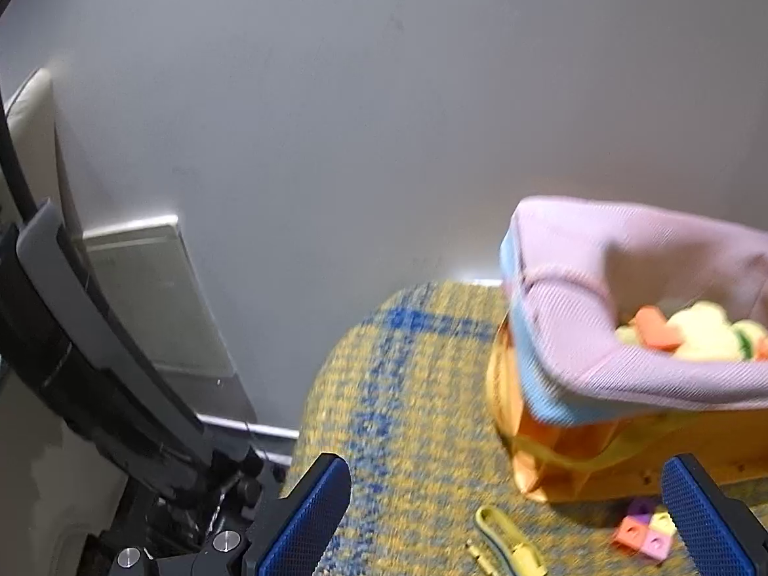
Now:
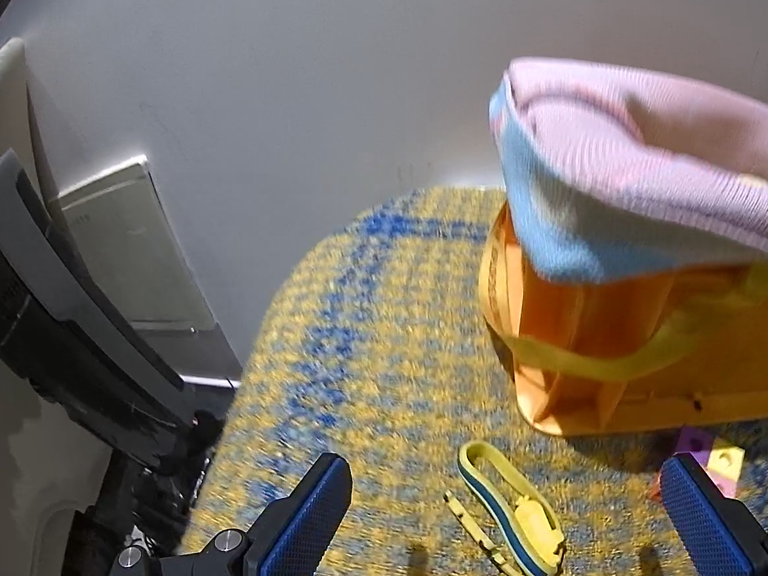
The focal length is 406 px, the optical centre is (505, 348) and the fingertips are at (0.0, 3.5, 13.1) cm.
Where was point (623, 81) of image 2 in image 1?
[605, 228]
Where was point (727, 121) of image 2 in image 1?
[693, 246]
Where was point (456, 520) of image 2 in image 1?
[472, 560]
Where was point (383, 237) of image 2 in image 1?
[405, 331]
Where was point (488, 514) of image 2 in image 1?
[494, 556]
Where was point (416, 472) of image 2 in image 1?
[443, 526]
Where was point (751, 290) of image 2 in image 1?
[674, 422]
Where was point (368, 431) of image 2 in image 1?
[407, 497]
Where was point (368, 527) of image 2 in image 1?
[411, 565]
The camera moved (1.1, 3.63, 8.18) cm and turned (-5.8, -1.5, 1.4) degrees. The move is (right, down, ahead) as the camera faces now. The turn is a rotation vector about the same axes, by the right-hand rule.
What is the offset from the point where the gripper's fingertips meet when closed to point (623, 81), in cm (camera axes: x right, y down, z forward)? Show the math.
Match in image 1: (605, 228)
Lens distortion: too large to triangulate
Depth by eye ~ 20.0 cm
Right of the camera ~ 7.1 cm
Down from the camera ~ -16.3 cm
Offset = (right, down, depth) - fingertips = (7.1, -16.3, 20.0) - (0.0, 3.5, 13.1) = (7.1, -19.8, 6.9) cm
Would closing now pinch that exact spot? no
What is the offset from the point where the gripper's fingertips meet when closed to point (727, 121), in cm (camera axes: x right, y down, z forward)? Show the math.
Match in image 1: (693, 246)
Lens distortion: too large to triangulate
Depth by eye ~ 21.5 cm
Right of the camera ~ 15.2 cm
Down from the camera ~ -15.5 cm
Offset = (right, down, depth) - fingertips = (15.2, -15.5, 21.5) - (0.0, 3.5, 13.1) = (15.2, -19.0, 8.4) cm
Would closing now pinch that exact spot? no
